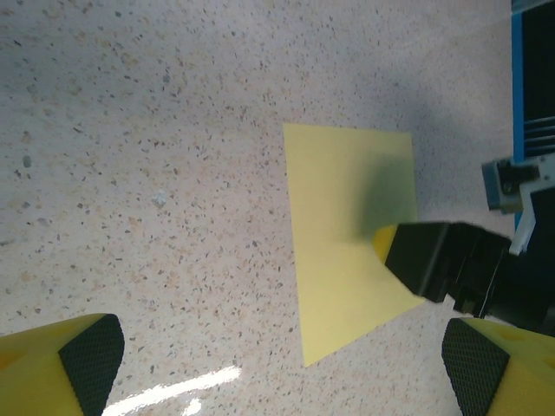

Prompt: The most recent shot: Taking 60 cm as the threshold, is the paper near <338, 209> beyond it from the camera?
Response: no

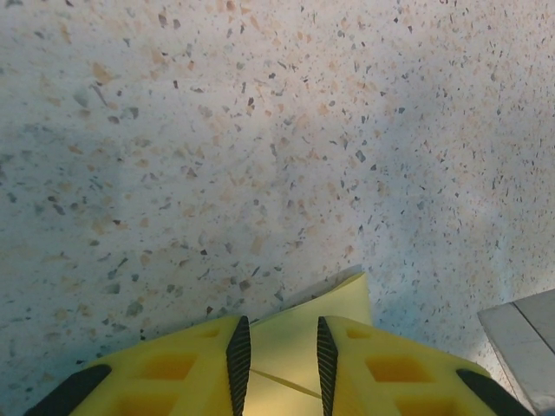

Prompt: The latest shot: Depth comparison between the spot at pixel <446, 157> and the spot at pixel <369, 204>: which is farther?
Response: the spot at pixel <446, 157>

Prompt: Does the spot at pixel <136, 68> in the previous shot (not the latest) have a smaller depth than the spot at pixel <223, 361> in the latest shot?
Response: no

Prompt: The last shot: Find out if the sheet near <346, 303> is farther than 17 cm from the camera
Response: no

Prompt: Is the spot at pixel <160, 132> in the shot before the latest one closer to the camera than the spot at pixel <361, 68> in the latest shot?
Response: no

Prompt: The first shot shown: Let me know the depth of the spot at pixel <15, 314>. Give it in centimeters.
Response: roughly 15.0 cm

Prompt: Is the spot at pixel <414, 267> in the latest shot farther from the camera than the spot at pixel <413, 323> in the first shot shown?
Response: no

